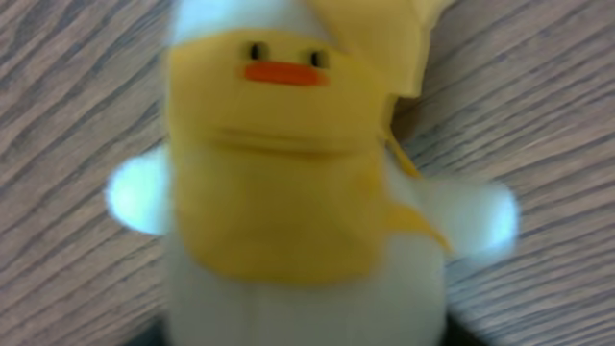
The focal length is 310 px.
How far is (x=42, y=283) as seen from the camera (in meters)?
0.138

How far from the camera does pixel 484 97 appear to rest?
0.102m

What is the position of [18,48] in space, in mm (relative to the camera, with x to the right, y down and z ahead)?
(-95, -41, 103)

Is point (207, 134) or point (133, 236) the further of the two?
point (133, 236)

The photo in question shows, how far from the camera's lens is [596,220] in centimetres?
11.6

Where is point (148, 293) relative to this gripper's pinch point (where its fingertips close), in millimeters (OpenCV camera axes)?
(-69, 19, 43)

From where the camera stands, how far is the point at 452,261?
0.124 m

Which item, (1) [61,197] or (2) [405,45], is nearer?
(2) [405,45]

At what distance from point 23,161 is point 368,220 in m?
0.131

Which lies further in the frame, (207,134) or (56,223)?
(56,223)

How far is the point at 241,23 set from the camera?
90 mm

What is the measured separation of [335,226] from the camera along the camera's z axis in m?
0.067

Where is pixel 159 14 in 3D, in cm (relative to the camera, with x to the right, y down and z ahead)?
(-4.6, -4.9, 9.7)

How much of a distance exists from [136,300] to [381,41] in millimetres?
145

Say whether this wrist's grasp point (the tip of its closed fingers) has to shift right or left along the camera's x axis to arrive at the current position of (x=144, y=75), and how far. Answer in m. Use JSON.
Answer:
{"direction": "left", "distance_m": 0.054}

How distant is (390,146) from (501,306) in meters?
0.089

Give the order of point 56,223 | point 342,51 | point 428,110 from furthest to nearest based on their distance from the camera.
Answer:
point 56,223
point 428,110
point 342,51

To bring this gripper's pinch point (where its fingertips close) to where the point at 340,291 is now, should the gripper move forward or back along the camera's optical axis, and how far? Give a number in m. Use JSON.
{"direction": "back", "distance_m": 0.034}

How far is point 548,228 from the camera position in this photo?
0.118 metres

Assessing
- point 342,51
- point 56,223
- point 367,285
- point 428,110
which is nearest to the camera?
point 367,285

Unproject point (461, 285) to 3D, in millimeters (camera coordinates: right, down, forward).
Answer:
(65, 48, 129)

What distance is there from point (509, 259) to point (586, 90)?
66 mm

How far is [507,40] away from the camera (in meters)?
0.096

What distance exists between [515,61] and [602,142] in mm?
44

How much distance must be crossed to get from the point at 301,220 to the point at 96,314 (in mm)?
134

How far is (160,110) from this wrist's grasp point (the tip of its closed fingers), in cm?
7.6

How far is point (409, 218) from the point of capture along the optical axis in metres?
0.076
